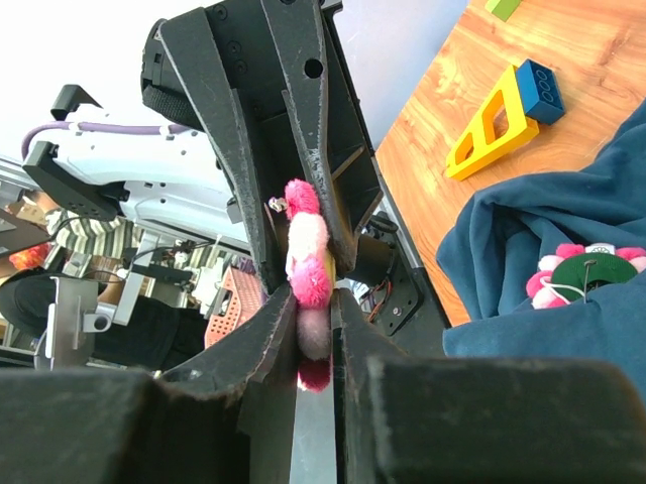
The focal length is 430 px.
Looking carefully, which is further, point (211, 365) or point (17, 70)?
point (17, 70)

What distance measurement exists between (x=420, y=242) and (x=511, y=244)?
23.8cm

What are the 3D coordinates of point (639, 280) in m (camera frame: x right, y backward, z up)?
(0.149, -0.198, -0.018)

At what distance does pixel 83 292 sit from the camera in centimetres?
84.3

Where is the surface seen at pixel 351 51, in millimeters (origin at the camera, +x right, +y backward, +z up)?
(48, -710, 314)

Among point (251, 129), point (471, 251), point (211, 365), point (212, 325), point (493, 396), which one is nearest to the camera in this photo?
point (493, 396)

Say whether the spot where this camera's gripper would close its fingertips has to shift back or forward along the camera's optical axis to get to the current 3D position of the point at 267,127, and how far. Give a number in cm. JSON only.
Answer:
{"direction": "forward", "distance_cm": 4.9}

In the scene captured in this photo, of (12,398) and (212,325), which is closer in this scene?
(12,398)

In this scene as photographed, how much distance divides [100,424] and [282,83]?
0.180 m

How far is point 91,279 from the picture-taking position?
879mm

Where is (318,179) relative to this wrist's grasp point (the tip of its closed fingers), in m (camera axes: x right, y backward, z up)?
(0.001, -0.001, 0.039)

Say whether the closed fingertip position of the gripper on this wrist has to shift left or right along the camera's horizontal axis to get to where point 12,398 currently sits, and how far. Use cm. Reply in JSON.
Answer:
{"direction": "left", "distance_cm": 2.1}

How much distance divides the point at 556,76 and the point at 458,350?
0.345 metres

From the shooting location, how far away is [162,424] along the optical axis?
0.136ft

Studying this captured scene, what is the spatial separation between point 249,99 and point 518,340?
16.8 cm

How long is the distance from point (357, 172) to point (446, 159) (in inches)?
14.17

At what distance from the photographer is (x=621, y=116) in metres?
0.343

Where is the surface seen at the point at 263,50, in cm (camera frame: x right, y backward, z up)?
(-2.5, -18.7, 8.3)

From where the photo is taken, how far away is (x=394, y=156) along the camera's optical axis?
0.693 m

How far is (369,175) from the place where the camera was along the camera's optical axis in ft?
0.663

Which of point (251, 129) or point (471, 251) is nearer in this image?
point (251, 129)

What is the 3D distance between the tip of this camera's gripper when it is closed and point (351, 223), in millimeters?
38

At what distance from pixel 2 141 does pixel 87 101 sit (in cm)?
43.0

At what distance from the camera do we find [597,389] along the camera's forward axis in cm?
3.2

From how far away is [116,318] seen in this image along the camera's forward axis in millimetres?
869

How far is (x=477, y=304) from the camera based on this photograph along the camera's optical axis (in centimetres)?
32.7

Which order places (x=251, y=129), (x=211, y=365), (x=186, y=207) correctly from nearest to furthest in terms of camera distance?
(x=211, y=365) < (x=251, y=129) < (x=186, y=207)
